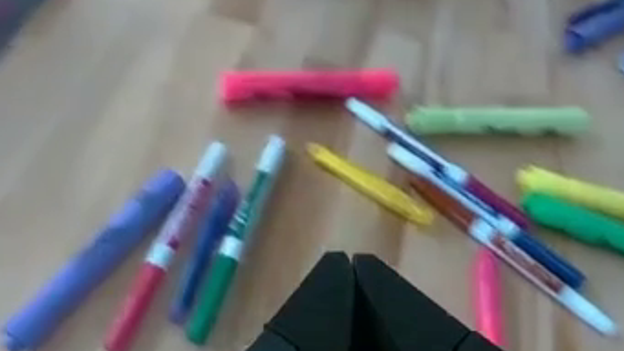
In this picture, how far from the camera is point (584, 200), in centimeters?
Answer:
36.2
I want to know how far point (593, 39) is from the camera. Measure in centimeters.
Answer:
46.6
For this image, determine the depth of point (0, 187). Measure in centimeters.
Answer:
32.9
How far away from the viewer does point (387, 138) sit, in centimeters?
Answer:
38.7
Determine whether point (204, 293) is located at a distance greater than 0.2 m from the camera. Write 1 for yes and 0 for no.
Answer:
1
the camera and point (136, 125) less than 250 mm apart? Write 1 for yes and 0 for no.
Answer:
0
